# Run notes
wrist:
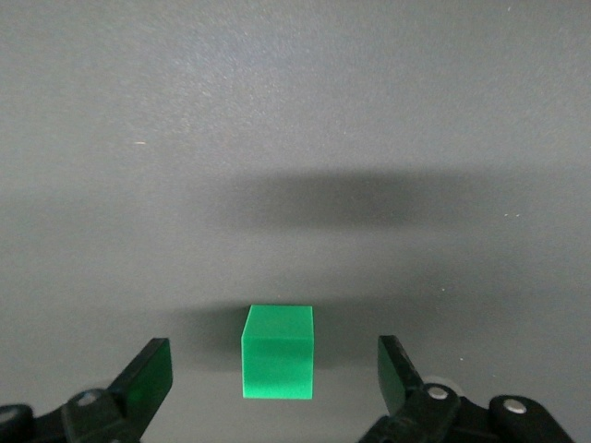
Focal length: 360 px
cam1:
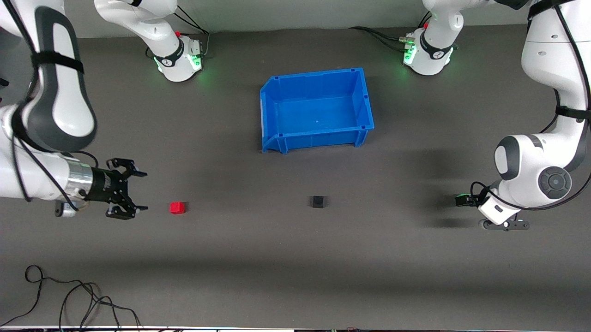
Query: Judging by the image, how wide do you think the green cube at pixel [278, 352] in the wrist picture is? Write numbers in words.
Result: Thirty-four millimetres
